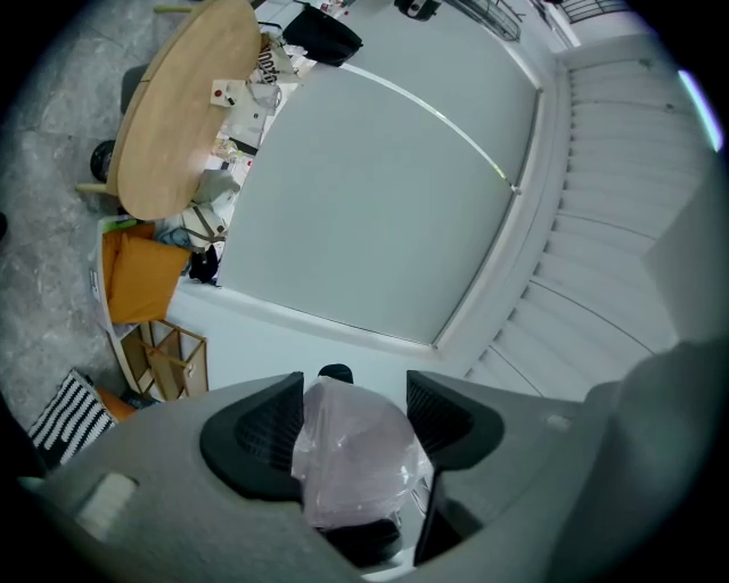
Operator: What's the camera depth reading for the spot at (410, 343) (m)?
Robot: 1.56 metres.
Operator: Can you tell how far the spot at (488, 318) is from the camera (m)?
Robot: 1.37 metres.
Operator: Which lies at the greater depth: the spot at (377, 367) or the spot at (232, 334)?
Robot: The spot at (377, 367).
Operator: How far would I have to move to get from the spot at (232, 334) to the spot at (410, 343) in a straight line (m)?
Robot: 1.46 metres.
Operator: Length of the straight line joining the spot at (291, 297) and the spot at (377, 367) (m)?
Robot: 0.86 metres.
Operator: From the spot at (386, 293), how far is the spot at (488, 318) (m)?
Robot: 1.00 metres.
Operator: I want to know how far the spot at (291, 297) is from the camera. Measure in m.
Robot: 1.18 metres.
